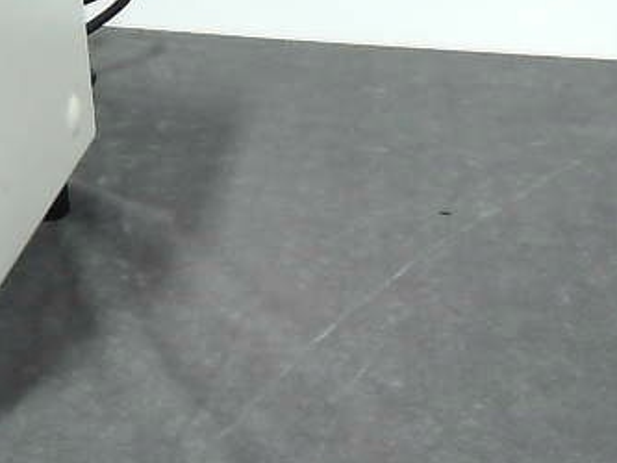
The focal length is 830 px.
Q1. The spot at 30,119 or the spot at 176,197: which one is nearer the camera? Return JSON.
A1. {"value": "spot at 30,119"}

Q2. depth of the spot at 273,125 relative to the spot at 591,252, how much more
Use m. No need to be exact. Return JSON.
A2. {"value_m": 0.12}

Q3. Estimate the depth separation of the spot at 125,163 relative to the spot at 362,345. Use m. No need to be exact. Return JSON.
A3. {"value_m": 0.13}

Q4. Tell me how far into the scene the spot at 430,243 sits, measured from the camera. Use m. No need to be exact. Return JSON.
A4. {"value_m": 0.41}

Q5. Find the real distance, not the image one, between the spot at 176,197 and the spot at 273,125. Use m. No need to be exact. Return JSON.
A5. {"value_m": 0.11}

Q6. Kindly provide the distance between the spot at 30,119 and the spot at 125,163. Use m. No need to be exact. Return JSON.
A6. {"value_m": 0.14}

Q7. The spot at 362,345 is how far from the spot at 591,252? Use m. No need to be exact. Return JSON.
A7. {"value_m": 0.14}

